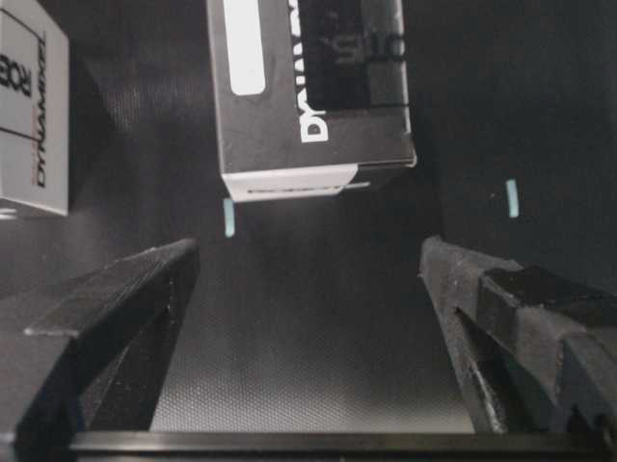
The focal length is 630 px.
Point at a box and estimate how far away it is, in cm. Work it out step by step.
Position in the image: (313, 120)
Opposite edges: (216, 102), (406, 86)
Size in the image = √((406 − 216)² + (102 − 86)²) = 191 px
True size ≈ 4.9 cm
Depth = focal length × true size / size in the image = 630 × 4.9 / 191 = 16.2 cm
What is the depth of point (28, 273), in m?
0.206
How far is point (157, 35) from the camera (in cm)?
21.3
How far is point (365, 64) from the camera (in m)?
0.163
